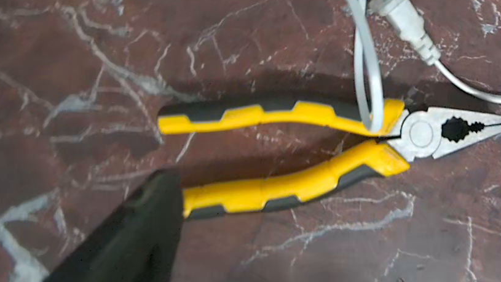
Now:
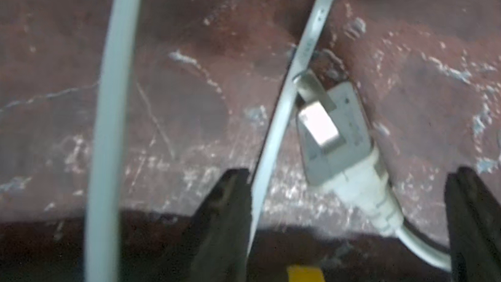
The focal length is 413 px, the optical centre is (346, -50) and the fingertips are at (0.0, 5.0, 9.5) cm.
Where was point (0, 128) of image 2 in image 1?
[224, 29]
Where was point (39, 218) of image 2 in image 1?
[243, 78]
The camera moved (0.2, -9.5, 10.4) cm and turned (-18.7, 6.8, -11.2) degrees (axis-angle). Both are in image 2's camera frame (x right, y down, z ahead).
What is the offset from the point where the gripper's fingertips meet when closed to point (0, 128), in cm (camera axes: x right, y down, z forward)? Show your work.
Match in image 1: (224, 29)
Lens distortion: small
Without the rotation = (224, 29) rotated by (18.7, -6.8, 11.2) degrees = (168, -137)
Shift in y = -137 − 128 = -265 px
Pixels from centre = -137 − (-50) = -87 px
Depth = (focal length × move down − pixels from centre × move ahead) ÷ shift = (413 × (-9.5) − (-87) × 10.4) ÷ (-265) = (-3923.5 − (-904.8)) ÷ (-265) = -3018.7 ÷ (-265) = 11.4 cm
Right of the camera ≈ -9.6 cm
Down from the camera ≈ 4.6 cm
From the fingertips = (right, down, depth) − fingertips = (-9.6, 4.6, 11.4) − (0.0, 5.0, 9.5) = (-9.6, -0.4, 1.9) cm
Would closing now pinch that exact spot? no
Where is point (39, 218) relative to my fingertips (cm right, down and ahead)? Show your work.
Match in image 1: (243, 78)
Lens distortion: small
Without the rotation = (243, 78) rotated by (18.7, -6.8, 11.2) degrees = (184, -85)
Shift in y = -85 − 218 = -303 px
Pixels from centre = -85 − (-50) = -35 px
Depth = (focal length × move down − pixels from centre × move ahead) ÷ shift = (413 × (-9.5) − (-35) × 10.4) ÷ (-303) = (-3923.5 − (-364)) ÷ (-303) = -3559.5 ÷ (-303) = 11.7 cm
Right of the camera ≈ -8.7 cm
Down from the camera ≈ 7.1 cm
From the fingertips = (right, down, depth) − fingertips = (-8.7, 7.1, 11.7) − (0.0, 5.0, 9.5) = (-8.7, 2.1, 2.2) cm
Would closing now pinch that exact spot? no
